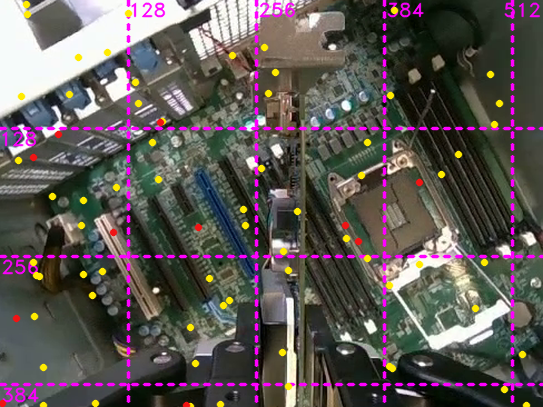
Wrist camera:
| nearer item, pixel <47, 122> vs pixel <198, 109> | Pixel <47, 122>. |
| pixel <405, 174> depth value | 34.0 cm. |
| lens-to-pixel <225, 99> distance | 33.5 cm. |
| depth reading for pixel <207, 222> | 33.7 cm. |
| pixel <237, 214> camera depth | 33.7 cm. |
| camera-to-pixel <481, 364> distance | 34.6 cm. |
